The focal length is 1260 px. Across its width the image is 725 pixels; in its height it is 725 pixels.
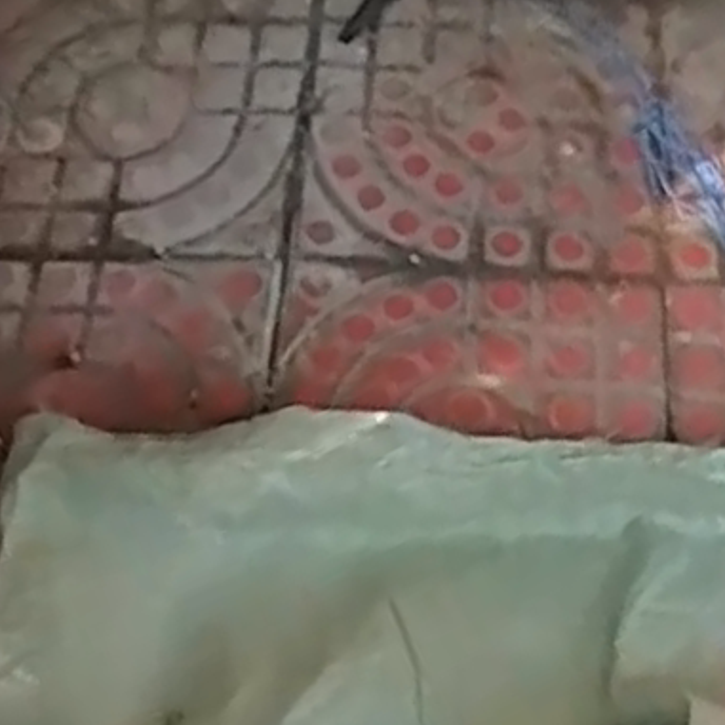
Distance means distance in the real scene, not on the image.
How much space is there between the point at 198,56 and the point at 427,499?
392mm

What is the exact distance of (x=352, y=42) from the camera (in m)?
0.901

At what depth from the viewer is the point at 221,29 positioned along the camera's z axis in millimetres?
923

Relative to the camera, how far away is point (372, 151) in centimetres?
86.2

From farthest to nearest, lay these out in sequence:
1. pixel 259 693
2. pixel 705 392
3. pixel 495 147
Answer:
pixel 495 147 > pixel 705 392 > pixel 259 693

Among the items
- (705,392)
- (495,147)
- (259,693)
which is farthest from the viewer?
(495,147)

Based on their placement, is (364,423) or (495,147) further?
(495,147)

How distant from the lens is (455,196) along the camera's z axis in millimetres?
842

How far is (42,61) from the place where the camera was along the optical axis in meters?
0.915

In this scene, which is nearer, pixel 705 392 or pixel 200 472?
pixel 200 472

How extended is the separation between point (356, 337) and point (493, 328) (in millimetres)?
88

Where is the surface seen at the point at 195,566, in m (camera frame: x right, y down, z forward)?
(-0.089, 0.109, 0.684)

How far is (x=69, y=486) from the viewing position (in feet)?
2.274

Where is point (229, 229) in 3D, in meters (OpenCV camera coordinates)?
(-0.087, -0.088, 0.841)

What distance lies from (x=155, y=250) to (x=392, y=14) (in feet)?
0.806

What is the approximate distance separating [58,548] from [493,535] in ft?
0.779

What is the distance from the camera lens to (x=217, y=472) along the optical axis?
0.694m

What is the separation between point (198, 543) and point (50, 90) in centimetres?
38.5

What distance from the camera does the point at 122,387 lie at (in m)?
0.790

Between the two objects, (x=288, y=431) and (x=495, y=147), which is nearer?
(x=288, y=431)

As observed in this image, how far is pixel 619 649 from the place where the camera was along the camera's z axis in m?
0.676

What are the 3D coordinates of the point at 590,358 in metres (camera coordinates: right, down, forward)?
(0.145, -0.002, 0.791)

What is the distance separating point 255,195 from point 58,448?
0.238 meters
